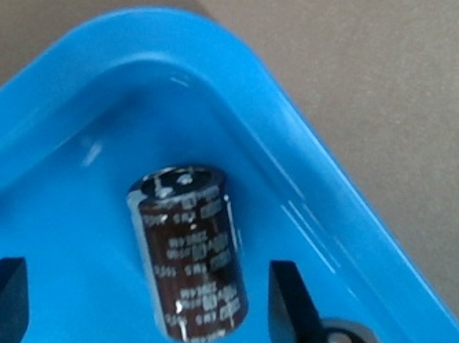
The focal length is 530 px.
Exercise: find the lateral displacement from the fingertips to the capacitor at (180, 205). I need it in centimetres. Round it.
Close to 1 centimeter to the right.

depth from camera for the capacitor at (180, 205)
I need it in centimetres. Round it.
Depth: 15 centimeters.

